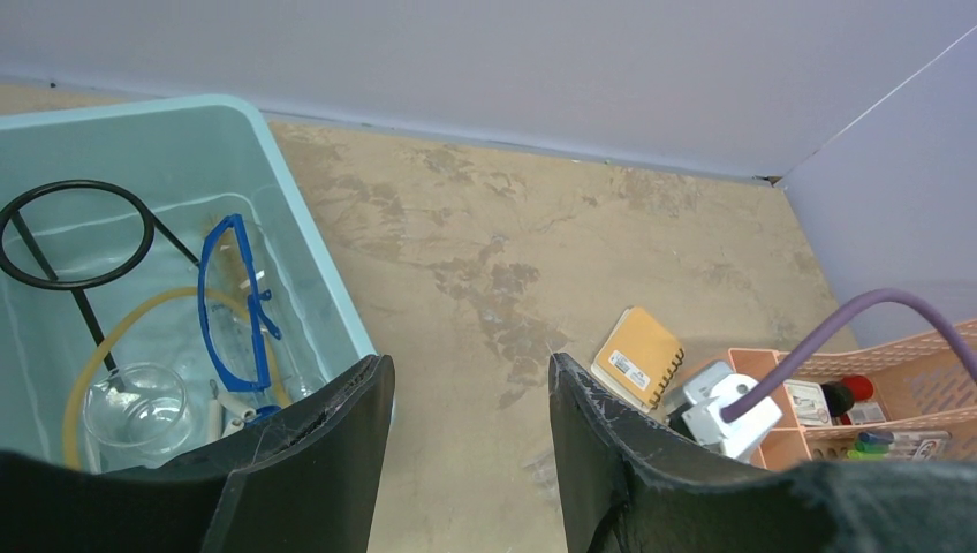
Is it a move to the right to line the TCP up with the tube at pixel (181, 293)? Yes or no? no
Should the end effector go left or right so it's aligned with the tan spiral notebook? right
Is the gripper going to be short of the tube at pixel (181, 293) even after moving 10cm in the direction it points? Yes or no? yes
